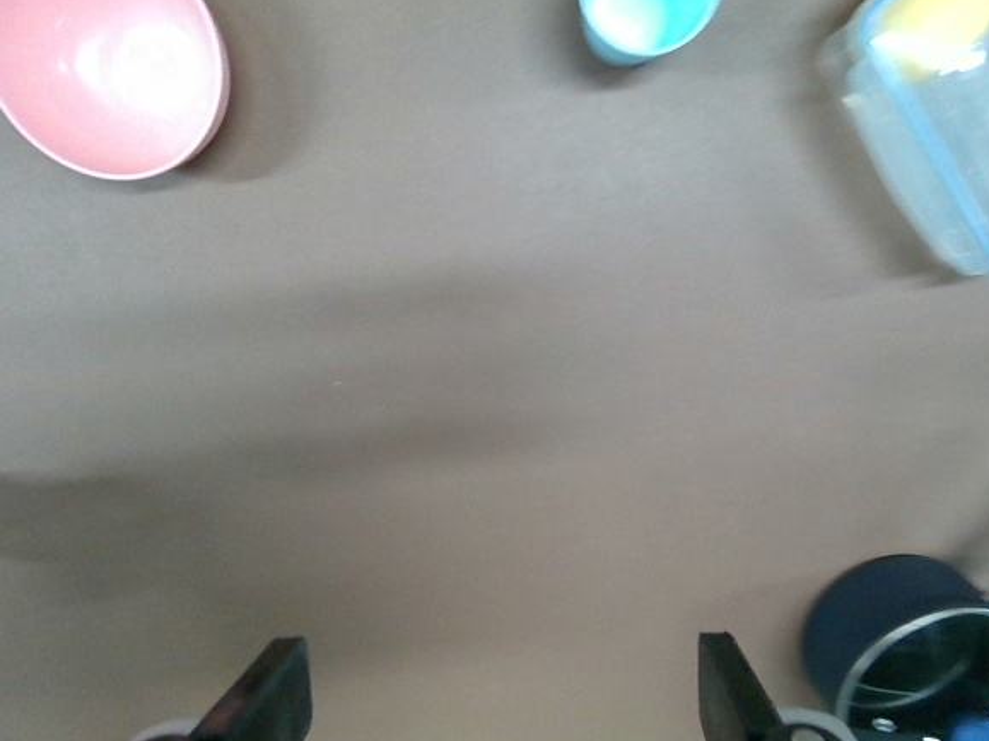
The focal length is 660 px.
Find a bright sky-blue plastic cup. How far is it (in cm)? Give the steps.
Location: (632, 24)
Edge pixels: (585, 28), (702, 28)
Size in the image = 702 − 585 = 117 px
Physical size ≈ 6.9 cm
Distance from the camera = focal length × physical size ÷ size in the image = 660 × 6.9 ÷ 117 = 38.9 cm
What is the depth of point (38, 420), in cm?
49.4
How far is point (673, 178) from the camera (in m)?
0.460
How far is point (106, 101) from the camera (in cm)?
42.0
